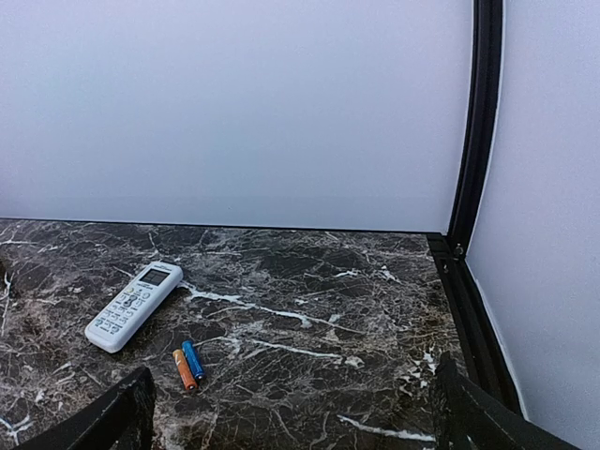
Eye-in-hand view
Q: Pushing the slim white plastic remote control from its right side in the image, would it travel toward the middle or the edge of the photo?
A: The edge.
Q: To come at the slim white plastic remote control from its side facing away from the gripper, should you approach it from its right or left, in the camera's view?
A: Left.
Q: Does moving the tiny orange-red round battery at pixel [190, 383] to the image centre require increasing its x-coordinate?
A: Yes.
